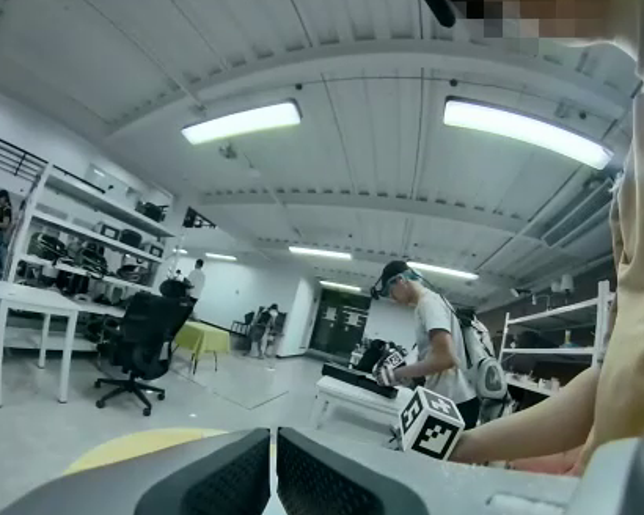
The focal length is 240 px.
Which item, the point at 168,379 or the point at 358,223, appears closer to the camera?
the point at 168,379

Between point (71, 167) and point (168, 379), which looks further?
point (71, 167)

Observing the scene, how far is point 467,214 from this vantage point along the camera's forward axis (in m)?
2.894

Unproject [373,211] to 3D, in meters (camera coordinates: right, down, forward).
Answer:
(0.680, -0.621, 3.245)

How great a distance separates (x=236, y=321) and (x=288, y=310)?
135.3 cm

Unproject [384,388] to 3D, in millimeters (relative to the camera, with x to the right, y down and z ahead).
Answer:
(389, 745, 1256)

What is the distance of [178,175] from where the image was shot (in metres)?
3.438

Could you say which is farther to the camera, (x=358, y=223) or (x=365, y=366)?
(x=358, y=223)

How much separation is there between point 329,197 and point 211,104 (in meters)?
1.872

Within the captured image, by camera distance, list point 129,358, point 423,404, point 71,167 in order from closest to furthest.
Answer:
1. point 423,404
2. point 129,358
3. point 71,167

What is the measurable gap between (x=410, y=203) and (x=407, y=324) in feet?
10.008

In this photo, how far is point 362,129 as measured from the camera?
7.383 ft

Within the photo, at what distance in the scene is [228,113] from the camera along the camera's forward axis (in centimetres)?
182.0

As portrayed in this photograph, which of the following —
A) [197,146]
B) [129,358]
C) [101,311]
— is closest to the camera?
[129,358]

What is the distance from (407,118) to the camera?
2.014 meters

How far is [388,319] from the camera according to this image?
512.0cm

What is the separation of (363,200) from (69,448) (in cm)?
375.5

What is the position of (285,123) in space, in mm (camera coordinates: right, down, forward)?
(-259, -1087, 1834)

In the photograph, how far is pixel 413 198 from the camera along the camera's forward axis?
3.061m

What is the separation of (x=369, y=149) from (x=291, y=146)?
2.781 ft

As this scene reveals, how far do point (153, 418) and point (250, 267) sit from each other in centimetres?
425.5

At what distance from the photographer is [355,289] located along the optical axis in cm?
516.1

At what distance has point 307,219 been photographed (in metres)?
4.264
